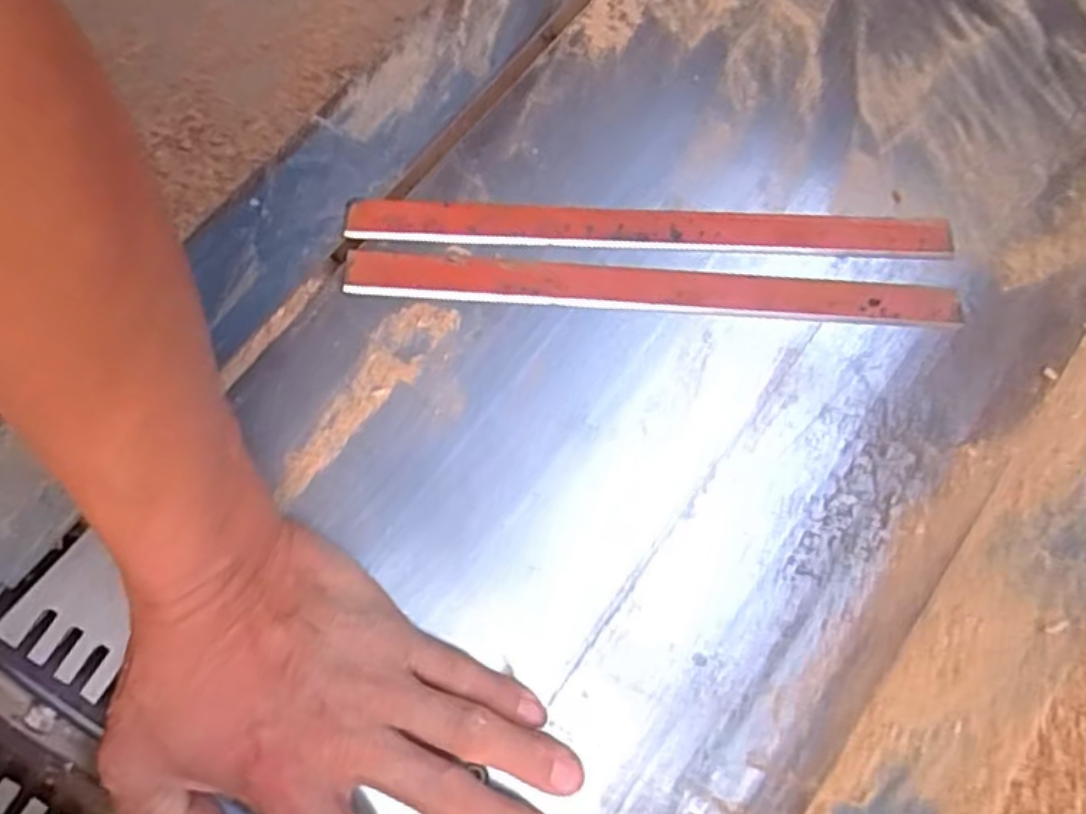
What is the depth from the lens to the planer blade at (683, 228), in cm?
42.2
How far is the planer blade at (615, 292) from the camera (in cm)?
41.3
